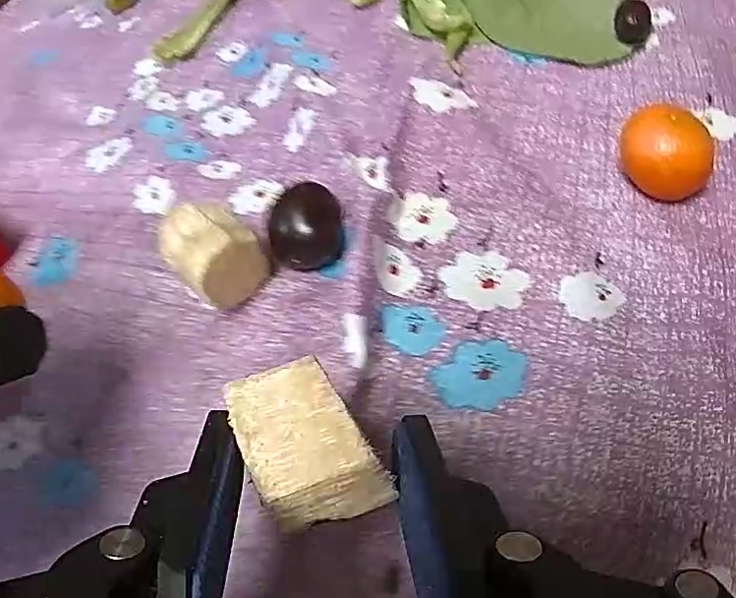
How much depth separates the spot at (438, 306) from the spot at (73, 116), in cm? around 12.2 cm
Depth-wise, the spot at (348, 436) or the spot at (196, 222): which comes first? the spot at (348, 436)
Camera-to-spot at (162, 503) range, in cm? around 8.8 cm
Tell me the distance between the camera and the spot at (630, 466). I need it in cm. around 14.3 cm
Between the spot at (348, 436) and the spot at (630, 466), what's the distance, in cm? around 8.3 cm
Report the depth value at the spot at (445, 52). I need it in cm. around 26.5 cm
